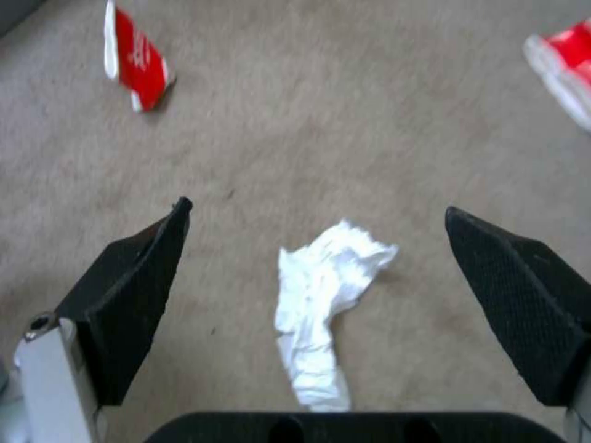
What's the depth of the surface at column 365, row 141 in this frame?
0.424 meters

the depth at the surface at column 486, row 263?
0.098 meters

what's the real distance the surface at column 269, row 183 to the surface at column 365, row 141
0.143 meters

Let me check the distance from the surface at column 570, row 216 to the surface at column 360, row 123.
0.265 meters

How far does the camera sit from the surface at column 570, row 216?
0.344 meters

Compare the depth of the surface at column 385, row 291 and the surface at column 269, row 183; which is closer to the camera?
the surface at column 385, row 291

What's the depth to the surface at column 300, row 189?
0.396 meters

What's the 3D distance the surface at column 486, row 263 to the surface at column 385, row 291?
0.230 meters

